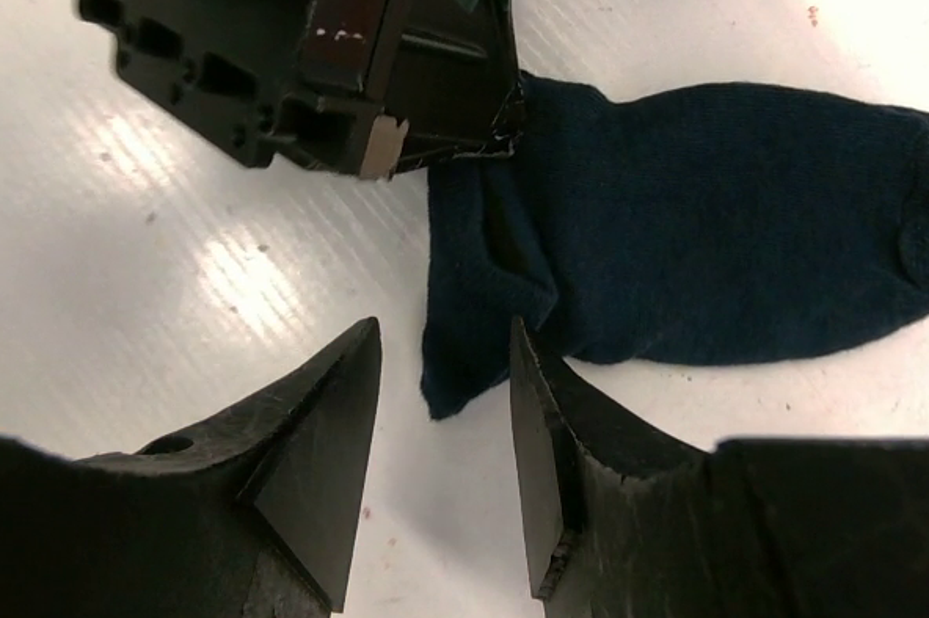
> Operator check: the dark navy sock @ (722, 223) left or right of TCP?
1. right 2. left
1. right
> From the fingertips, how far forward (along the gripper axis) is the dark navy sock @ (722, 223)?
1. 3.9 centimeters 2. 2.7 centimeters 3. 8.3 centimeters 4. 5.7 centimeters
1. 3.9 centimeters
